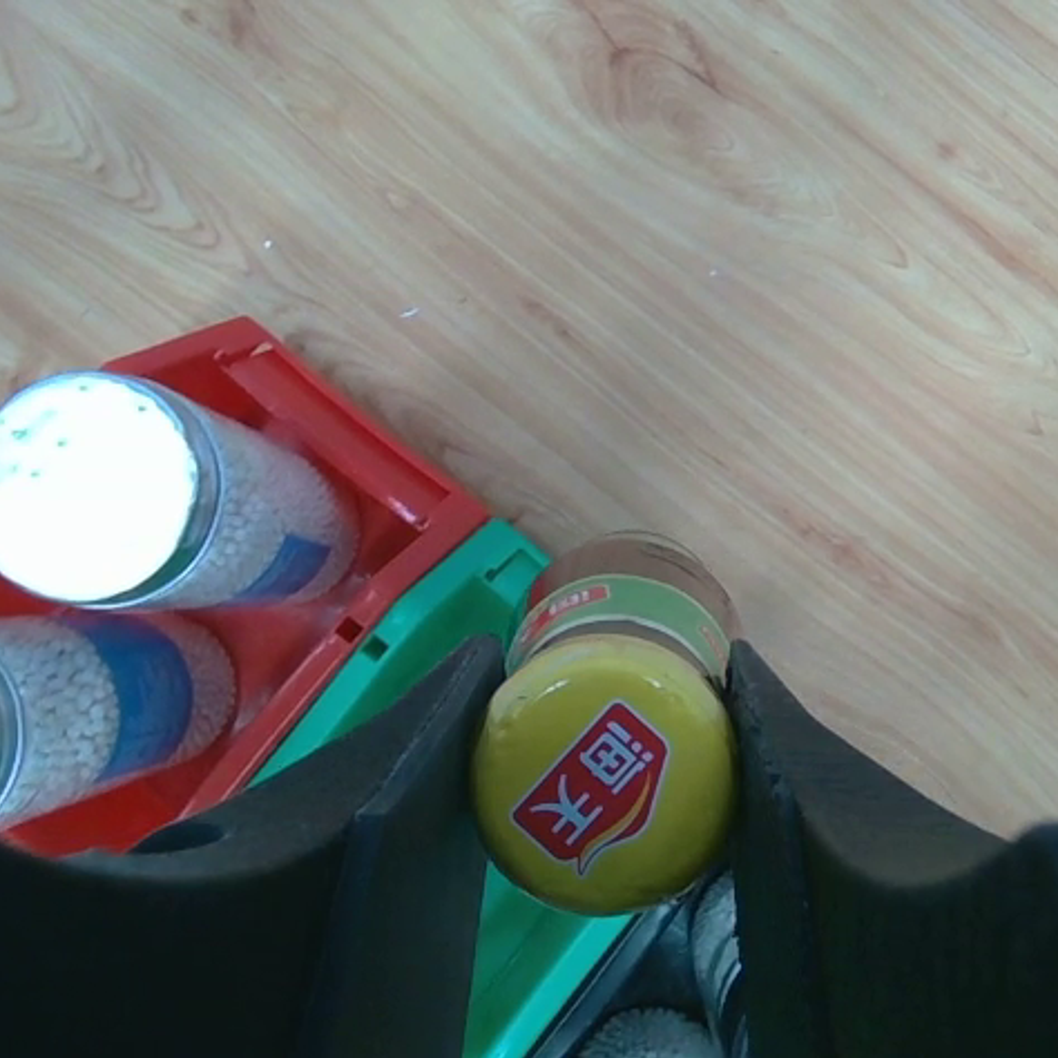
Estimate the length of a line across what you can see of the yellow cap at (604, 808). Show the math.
Real size ≈ 3.3 cm
Opposite edges: (604, 637), (604, 914)
Apparent size = 914 - 637 = 277 px
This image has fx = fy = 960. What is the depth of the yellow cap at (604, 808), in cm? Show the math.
Distance from the camera = focal length × real size / apparent size = 960 × 3.3 / 277 = 11.4 cm
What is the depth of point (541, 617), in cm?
13.5
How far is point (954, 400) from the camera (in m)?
0.398
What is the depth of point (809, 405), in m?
0.395
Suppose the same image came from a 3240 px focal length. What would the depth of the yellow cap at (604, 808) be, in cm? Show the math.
Distance from the camera = focal length × real size / apparent size = 3240 × 3.3 / 277 = 38.6 cm
